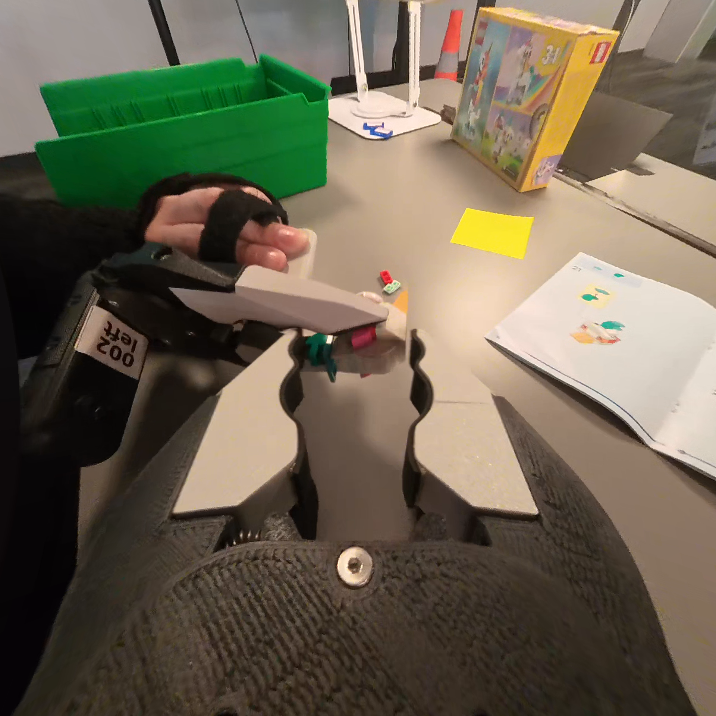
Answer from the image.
The real-world distance between the surface at x=484, y=42 and the surface at x=346, y=699 is approximately twenty-three inches.
The z-distance from the camera to the surface at x=547, y=139 is fourteen inches.
Measured from the camera, the surface at x=669, y=614 is six inches away.
For the surface at x=290, y=129 versus the surface at x=190, y=539, closer to the camera is the surface at x=190, y=539.
The camera's distance to the surface at x=534, y=327 comes out to ten inches.
